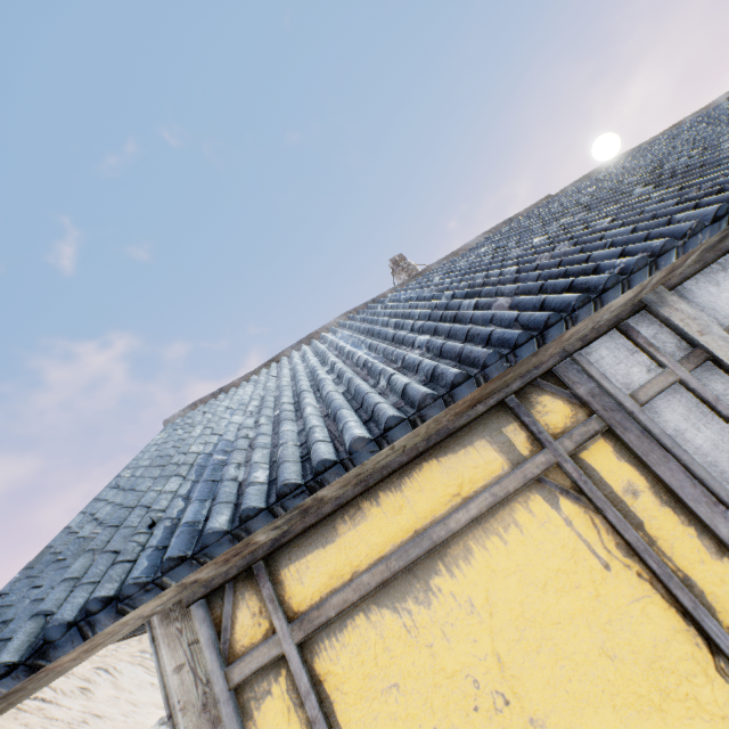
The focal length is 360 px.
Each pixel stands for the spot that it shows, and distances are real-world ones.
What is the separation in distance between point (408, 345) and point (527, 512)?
1.34 metres

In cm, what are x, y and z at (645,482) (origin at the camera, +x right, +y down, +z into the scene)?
(153, 64, 199)

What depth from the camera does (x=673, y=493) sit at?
1931 mm

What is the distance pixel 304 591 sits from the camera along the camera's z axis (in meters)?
2.00

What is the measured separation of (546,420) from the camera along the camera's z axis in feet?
7.24

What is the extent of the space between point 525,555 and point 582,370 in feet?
3.82

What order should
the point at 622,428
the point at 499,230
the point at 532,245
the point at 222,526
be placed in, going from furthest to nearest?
the point at 499,230 → the point at 532,245 → the point at 622,428 → the point at 222,526

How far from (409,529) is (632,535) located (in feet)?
3.72

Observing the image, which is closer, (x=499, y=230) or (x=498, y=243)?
(x=498, y=243)

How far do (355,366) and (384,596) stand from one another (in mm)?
1687

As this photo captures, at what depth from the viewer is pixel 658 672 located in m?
1.65

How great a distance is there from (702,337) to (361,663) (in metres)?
2.68

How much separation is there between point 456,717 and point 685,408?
2041 mm

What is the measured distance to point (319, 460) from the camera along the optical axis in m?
1.62

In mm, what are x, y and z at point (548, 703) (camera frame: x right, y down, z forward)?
(838, 1543, 1660)

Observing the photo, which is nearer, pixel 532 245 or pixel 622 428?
pixel 622 428

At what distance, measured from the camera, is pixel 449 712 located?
1696mm

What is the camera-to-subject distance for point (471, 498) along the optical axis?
2.08 m

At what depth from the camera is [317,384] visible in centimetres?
315

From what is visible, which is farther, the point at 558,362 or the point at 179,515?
the point at 558,362

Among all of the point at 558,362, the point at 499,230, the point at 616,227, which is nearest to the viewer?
the point at 558,362

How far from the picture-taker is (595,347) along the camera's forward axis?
236 cm

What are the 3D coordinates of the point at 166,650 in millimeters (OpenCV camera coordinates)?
(-1069, 1550, 1972)
